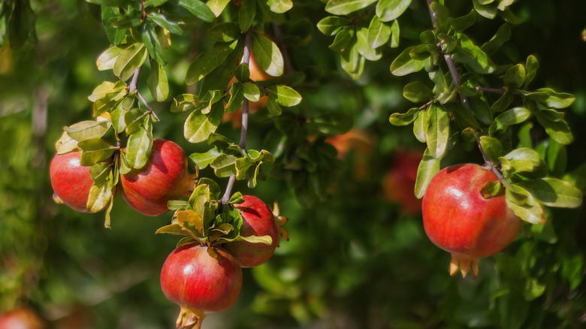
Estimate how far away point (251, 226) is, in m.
1.898
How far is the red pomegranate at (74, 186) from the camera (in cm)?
192.6
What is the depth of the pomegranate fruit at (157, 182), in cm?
191.1
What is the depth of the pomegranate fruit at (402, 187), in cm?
259.3
